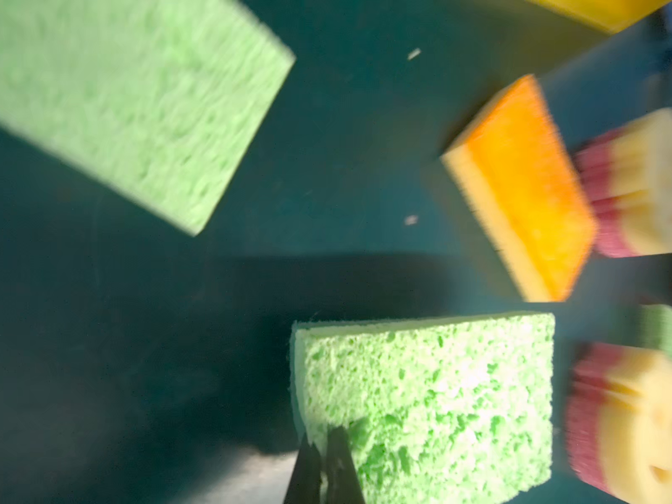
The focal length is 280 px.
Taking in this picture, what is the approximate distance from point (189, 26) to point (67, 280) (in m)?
0.09

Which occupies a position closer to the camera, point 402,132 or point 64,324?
point 64,324

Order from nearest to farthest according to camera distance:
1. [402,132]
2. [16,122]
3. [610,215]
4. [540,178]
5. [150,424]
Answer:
[16,122]
[150,424]
[402,132]
[540,178]
[610,215]

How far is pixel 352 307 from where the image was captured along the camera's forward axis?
5.45 inches

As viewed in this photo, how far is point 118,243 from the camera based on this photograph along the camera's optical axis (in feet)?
0.31

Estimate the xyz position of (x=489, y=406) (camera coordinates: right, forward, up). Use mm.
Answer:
(61, 111, -58)

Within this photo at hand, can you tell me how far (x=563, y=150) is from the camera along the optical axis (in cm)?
24.4

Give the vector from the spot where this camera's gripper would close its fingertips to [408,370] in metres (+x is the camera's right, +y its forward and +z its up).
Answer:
(0.032, 0.010, 0.021)

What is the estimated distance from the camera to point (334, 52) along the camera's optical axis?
0.486 feet

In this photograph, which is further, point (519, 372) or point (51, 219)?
point (519, 372)

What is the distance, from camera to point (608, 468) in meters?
0.19

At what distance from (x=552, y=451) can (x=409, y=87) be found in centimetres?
25.7

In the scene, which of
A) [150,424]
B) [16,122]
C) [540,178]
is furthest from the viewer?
[540,178]

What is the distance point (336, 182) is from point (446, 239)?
0.08 m

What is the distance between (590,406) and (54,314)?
1.033 feet

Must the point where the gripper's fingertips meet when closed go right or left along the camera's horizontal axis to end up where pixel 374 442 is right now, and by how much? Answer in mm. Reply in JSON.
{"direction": "right", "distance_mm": 19}

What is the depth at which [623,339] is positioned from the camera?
273 millimetres

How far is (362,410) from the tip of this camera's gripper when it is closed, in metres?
0.02

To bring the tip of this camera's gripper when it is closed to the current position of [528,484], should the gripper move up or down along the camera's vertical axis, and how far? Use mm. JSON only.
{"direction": "down", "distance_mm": 30}

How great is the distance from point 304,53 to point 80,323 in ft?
0.46

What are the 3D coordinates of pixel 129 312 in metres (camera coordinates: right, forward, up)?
(-0.074, 0.095, -0.020)

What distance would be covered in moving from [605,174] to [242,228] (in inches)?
10.48

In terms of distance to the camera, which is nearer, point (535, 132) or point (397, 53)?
point (397, 53)

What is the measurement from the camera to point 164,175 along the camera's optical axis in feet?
0.28

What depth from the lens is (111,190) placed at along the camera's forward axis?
0.10 meters

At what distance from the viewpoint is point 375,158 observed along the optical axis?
6.07 inches

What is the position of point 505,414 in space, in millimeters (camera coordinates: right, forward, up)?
(69, 114, -62)
